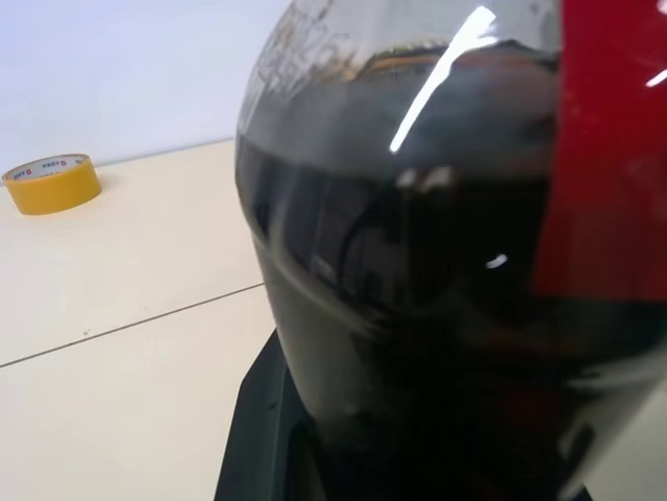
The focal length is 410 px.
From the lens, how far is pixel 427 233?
0.323 feet

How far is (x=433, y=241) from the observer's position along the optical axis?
0.320ft

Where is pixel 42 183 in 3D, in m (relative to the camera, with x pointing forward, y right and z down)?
(0.397, -0.284, -0.067)

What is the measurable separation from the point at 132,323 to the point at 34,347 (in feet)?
0.18

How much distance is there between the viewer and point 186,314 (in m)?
0.26

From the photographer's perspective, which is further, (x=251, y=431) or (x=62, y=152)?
(x=62, y=152)

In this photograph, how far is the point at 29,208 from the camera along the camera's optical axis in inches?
15.92

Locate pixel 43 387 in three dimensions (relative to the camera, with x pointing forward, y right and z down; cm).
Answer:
(21.3, -15.2, 7.2)

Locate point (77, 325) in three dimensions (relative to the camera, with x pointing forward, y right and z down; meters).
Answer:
(0.256, -0.160, 0.046)

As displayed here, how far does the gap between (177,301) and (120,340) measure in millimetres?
43

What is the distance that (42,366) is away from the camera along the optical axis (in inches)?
8.88

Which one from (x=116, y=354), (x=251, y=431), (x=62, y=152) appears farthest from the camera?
(x=62, y=152)

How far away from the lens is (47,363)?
0.23m

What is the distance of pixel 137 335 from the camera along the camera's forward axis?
0.24 m

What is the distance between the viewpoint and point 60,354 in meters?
0.23

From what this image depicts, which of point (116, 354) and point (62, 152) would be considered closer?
point (116, 354)

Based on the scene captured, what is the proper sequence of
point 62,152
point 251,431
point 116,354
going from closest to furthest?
point 251,431
point 116,354
point 62,152

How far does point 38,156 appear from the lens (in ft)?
1.63

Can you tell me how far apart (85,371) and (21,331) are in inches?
2.71

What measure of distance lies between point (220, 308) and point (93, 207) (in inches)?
9.77

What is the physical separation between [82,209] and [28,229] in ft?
0.17

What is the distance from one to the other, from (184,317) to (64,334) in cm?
7.3
